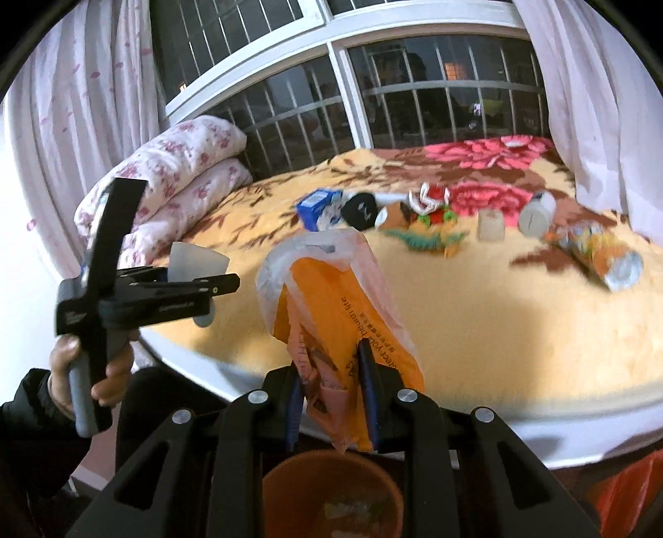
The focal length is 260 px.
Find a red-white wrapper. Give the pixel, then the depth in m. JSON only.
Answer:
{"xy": [431, 201], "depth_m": 0.325}

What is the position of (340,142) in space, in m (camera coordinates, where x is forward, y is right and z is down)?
(0.836, 0.025, -0.535)

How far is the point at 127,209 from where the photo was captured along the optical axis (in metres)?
0.121

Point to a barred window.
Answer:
(414, 95)

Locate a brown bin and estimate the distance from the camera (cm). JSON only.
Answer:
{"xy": [290, 464], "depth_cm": 33.6}

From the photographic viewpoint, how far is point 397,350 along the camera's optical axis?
0.126 meters

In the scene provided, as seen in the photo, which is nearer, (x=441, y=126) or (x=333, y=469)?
(x=333, y=469)

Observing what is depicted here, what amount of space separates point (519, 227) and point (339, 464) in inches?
17.95

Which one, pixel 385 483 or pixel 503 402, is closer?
pixel 503 402

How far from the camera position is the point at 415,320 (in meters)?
0.194

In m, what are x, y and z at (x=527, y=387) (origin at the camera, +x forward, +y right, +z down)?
(0.132, 0.137, 0.071)

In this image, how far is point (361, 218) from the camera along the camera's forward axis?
0.366 meters

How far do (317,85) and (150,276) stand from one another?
0.871 meters

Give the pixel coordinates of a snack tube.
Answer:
(597, 253)

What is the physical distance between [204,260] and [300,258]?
0.457 feet

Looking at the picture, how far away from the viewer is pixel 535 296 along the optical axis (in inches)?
6.66

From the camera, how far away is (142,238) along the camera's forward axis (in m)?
0.511

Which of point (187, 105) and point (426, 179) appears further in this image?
point (187, 105)

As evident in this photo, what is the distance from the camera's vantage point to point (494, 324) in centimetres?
16.6

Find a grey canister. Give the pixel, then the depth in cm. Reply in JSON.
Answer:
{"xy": [537, 215], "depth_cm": 24.8}

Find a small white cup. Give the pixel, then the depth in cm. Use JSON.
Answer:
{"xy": [491, 226], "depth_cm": 27.3}

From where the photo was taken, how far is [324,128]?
81.5 centimetres

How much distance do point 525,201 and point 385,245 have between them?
0.279m
